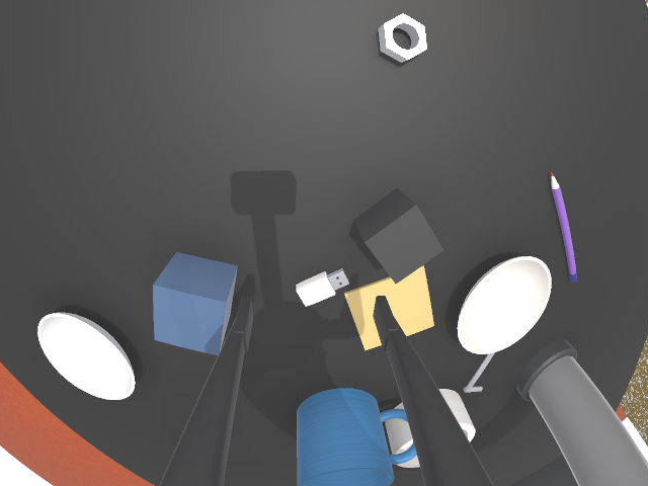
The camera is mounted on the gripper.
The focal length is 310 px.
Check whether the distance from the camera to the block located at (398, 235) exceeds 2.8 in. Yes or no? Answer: Yes
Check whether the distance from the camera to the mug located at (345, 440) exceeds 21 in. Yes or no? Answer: No
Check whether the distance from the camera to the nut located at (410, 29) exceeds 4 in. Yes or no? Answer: Yes
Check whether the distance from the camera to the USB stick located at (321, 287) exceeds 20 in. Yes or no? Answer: No
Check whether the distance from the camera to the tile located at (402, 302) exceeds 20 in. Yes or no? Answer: No
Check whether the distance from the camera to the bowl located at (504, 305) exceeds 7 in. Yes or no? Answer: Yes
